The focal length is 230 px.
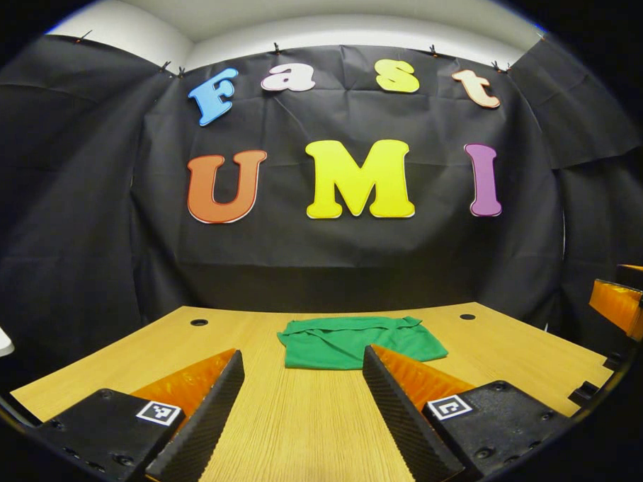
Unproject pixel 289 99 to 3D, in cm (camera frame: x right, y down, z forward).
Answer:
(-11.2, -60.4, 69.0)

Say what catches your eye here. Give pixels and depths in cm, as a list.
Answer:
- green shirt [357,342]: 48.4 cm

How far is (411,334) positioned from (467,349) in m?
0.156

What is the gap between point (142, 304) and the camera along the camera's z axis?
0.689m

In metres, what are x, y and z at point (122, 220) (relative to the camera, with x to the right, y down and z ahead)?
(-0.754, -0.094, 0.616)

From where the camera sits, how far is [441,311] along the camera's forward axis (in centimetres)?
64.0

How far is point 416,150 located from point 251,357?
2.764 ft

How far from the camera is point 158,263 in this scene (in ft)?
2.318

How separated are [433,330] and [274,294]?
505mm

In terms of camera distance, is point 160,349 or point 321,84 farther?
point 321,84

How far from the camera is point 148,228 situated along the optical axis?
0.685 meters

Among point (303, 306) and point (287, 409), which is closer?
point (287, 409)

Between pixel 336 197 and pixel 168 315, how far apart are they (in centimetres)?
69.9

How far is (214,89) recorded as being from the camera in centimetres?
68.4

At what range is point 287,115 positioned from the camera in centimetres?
70.0

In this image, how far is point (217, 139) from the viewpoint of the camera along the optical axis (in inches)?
28.16

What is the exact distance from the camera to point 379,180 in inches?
27.03

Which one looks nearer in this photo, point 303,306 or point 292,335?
point 292,335
